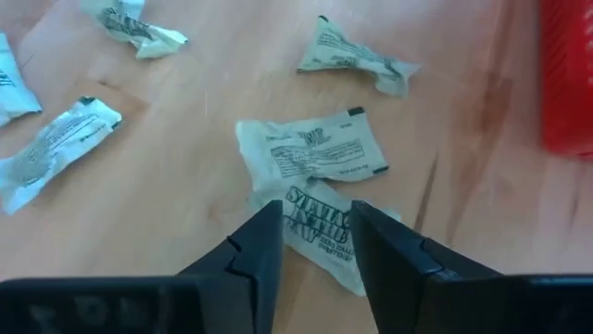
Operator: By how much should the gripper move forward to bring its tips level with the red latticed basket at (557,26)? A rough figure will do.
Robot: 5 cm
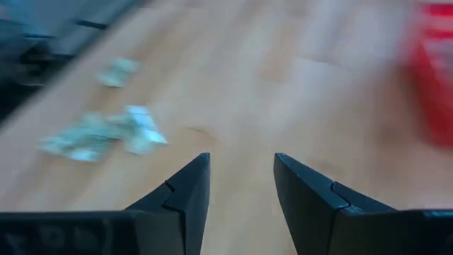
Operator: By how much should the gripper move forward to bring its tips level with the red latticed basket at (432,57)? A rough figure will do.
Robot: 11 cm
